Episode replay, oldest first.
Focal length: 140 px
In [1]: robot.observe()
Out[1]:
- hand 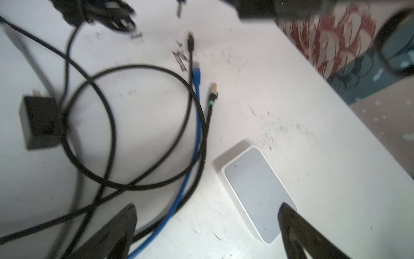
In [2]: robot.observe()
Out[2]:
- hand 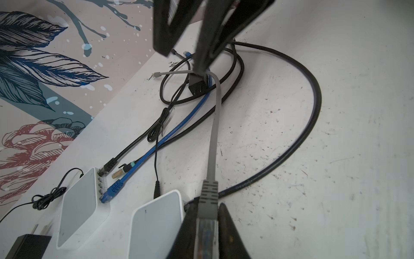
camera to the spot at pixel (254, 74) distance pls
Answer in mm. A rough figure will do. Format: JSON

{"result_mm": 262}

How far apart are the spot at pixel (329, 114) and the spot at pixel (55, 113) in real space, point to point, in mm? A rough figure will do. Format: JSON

{"result_mm": 678}

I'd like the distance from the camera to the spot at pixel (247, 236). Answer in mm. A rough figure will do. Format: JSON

{"result_mm": 134}

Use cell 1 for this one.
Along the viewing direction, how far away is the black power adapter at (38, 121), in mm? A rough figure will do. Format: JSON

{"result_mm": 160}

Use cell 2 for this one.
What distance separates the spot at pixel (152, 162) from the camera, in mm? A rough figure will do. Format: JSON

{"result_mm": 246}

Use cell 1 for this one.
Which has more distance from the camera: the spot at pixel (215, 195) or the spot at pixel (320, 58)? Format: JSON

{"result": "spot at pixel (320, 58)"}

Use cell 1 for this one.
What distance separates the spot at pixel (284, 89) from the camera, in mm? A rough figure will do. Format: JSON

{"result_mm": 305}

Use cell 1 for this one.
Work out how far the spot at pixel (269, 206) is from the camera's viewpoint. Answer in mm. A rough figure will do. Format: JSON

{"result_mm": 192}

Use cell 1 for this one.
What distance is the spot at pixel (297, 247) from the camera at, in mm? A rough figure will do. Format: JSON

{"result_mm": 79}

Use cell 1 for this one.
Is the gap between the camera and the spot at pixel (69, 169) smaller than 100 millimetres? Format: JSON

{"result": false}

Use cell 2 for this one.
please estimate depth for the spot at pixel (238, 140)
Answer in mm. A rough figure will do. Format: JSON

{"result_mm": 197}

